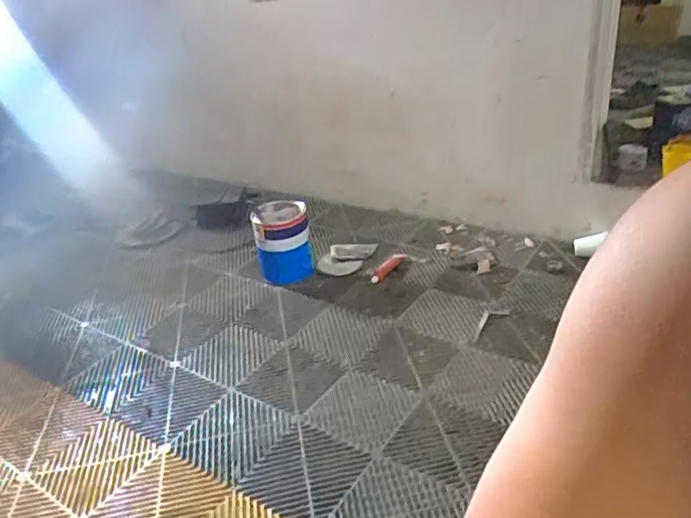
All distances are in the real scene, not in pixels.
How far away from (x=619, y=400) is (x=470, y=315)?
129.2 cm

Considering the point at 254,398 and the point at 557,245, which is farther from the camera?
the point at 557,245

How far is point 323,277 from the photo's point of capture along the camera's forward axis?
5.576 feet

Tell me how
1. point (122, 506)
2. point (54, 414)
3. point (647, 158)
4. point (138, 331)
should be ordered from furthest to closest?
point (647, 158) > point (138, 331) > point (54, 414) > point (122, 506)

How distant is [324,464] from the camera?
3.640 feet

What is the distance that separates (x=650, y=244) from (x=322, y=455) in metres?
1.001

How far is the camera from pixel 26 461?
1.212 meters

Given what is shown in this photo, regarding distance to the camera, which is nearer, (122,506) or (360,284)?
(122,506)

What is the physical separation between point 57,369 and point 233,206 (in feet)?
2.749

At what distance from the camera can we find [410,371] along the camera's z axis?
4.372 ft

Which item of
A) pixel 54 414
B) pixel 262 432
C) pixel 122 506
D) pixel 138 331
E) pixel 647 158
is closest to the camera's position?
pixel 122 506

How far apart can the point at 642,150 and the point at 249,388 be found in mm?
1819

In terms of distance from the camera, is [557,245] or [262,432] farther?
[557,245]

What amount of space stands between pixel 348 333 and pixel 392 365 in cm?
18.9

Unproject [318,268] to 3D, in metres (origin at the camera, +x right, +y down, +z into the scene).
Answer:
(-0.083, 0.031, 1.768)

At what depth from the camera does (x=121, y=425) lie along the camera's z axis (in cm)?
127.4

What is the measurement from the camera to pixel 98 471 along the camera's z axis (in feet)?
3.817

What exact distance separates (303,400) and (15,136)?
149.2cm

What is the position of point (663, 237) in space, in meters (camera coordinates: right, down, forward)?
(0.123, -0.008, 0.224)

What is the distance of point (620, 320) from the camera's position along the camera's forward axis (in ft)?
0.744

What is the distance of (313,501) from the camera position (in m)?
1.040

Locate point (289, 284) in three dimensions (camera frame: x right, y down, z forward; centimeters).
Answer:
(-17.0, 7.9, 176.6)

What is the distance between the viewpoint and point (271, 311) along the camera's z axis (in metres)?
1.602
